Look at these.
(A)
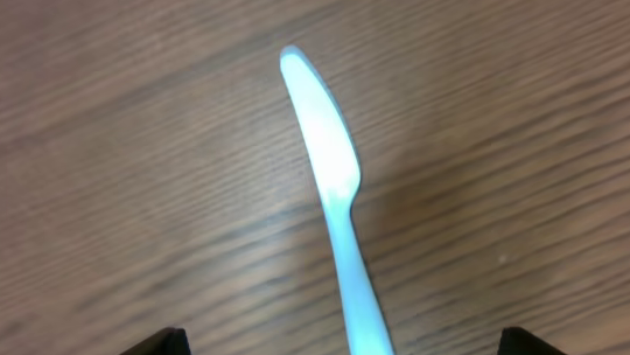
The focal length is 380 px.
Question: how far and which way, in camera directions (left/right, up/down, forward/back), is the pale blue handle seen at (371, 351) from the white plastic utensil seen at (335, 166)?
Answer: right 18 millimeters, down 93 millimeters, forward 6 millimeters

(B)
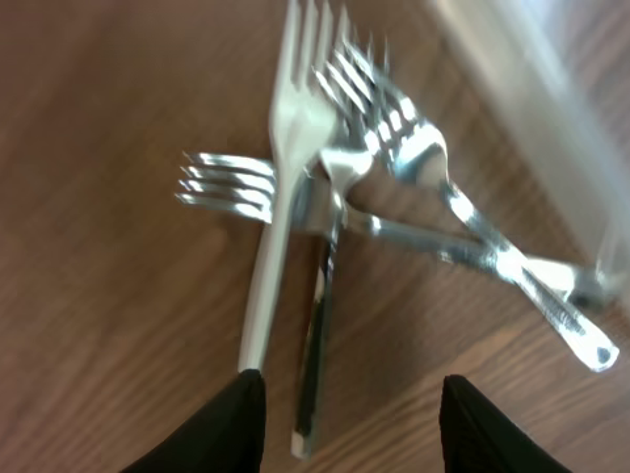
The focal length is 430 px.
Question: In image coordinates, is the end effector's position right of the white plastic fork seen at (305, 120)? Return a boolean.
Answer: true

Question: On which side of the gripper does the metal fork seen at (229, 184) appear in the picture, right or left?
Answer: left

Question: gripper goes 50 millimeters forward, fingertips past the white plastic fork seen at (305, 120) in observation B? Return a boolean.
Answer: false

